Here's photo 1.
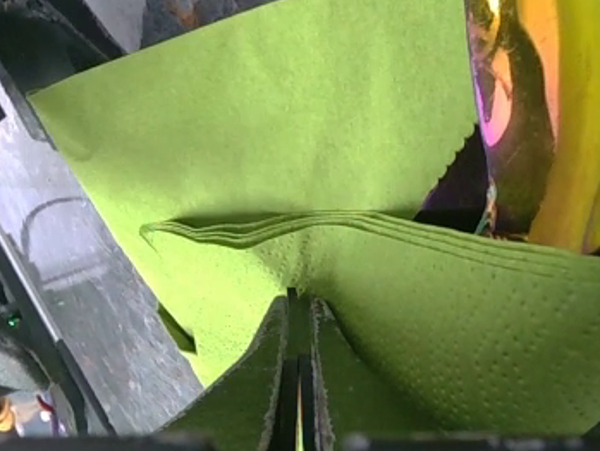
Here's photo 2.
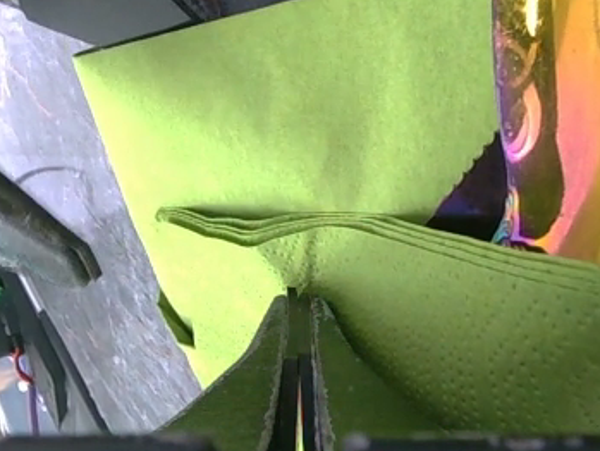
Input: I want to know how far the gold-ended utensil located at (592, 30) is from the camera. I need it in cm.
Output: About 6.4 cm.
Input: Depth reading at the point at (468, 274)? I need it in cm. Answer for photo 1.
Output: About 9.4 cm from the camera.
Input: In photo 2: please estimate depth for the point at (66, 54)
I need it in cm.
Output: I'd say 25.4 cm.
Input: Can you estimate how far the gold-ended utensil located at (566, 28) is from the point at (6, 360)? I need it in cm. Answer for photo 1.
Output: It comes to 11.4 cm.
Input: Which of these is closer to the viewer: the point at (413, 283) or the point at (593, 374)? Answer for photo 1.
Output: I'd say the point at (593, 374).
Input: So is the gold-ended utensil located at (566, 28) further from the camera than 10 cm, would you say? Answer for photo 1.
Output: No
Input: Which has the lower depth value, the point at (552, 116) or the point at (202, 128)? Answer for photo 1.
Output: Closer: the point at (552, 116)
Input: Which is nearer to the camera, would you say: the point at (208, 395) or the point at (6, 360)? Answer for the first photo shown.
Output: The point at (208, 395), I think.
